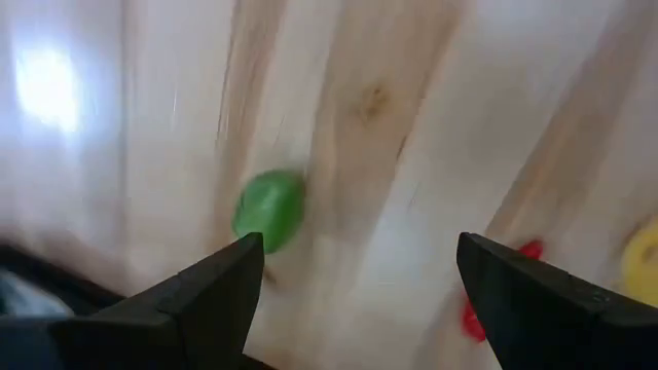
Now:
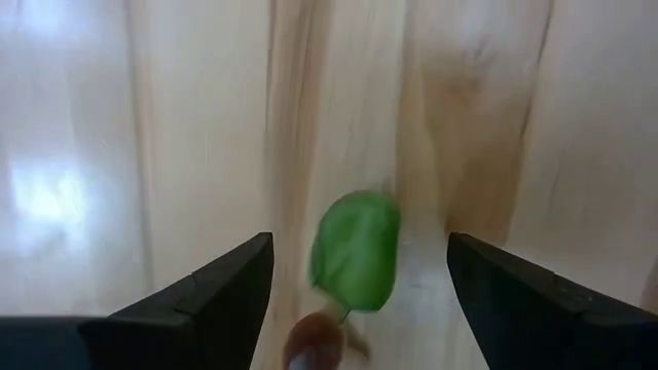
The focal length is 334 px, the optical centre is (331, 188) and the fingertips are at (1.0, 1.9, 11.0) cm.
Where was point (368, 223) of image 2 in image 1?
[275, 195]
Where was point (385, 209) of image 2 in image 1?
[288, 188]
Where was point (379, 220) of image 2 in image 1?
[283, 194]
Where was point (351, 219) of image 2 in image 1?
[264, 190]
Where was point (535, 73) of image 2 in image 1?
[413, 114]
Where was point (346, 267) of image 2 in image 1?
[256, 221]
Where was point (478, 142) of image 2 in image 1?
[367, 155]
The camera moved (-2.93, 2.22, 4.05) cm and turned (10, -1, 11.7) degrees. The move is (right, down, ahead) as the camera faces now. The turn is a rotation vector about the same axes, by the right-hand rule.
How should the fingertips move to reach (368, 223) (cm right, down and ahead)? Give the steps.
In image 1: (275, 195)
Lens distortion: small
Corrected for the turn = (275, 195) rotated by (-10, 1, -11.7) degrees = (288, 265)
Shift in x = 288 - 368 = -80 px
Pixels from centre = 288 - 331 = -43 px
Depth = (focal length × move right - pixels from centre × move ahead) / shift = (334 × (-2.93) - (-43) × 4.05) / (-80) = (-978.62 - (-174.15)) / (-80) = -804.47 / (-80) = 10.1 cm
Right of the camera = (x - centre x) × depth / focal length = (368 - 331) × 10.1 / 334 = 1.1 cm
Down from the camera = (y - centre y) × depth / focal length = (223 - 188) × 10.1 / 334 = 1.1 cm
From the fingertips = (right, down, depth) - fingertips = (1.1, 1.1, 10.1) - (1.0, 1.9, 11.0) = (0.1, -0.8, -0.9) cm
Between the fingers? maybe
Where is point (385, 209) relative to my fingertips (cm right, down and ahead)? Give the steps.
In image 1: (288, 188)
Lens distortion: small
Corrected for the turn = (288, 188) rotated by (-10, 1, -11.7) degrees = (300, 255)
Shift in x = 300 - 385 = -85 px
Pixels from centre = 300 - 331 = -31 px
Depth = (focal length × move right - pixels from centre × move ahead) / shift = (334 × (-2.93) - (-31) × 4.05) / (-85) = (-978.62 - (-125.55)) / (-85) = -853.07 / (-85) = 10.0 cm
Right of the camera = (x - centre x) × depth / focal length = (385 - 331) × 10.0 / 334 = 1.6 cm
Down from the camera = (y - centre y) × depth / focal length = (209 - 188) × 10.0 / 334 = 0.6 cm
From the fingertips = (right, down, depth) - fingertips = (1.6, 0.6, 10.0) - (1.0, 1.9, 11.0) = (0.6, -1.3, -1.0) cm
Between the fingers? maybe
